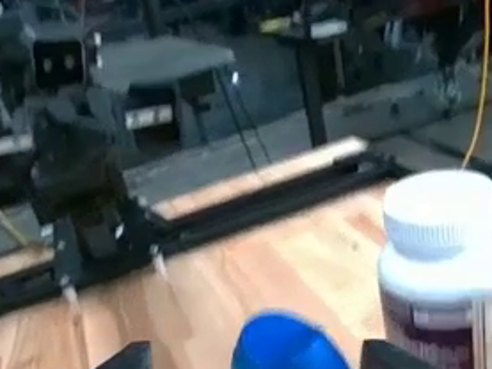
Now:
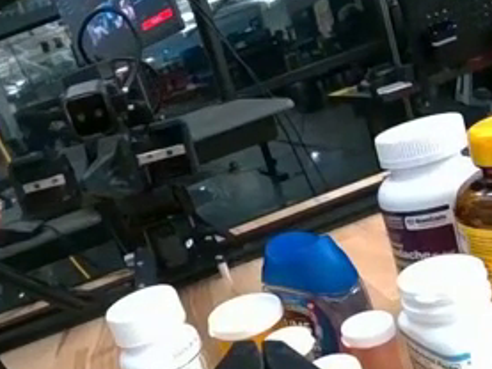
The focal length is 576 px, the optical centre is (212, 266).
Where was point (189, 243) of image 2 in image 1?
[118, 232]
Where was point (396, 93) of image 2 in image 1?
[331, 37]
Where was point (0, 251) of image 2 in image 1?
out of view
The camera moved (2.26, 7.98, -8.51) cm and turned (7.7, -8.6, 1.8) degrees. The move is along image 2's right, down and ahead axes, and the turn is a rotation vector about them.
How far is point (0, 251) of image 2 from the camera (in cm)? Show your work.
Same point in image 1: out of view, so can't triangulate
Depth by eye ≈ 105.0 cm
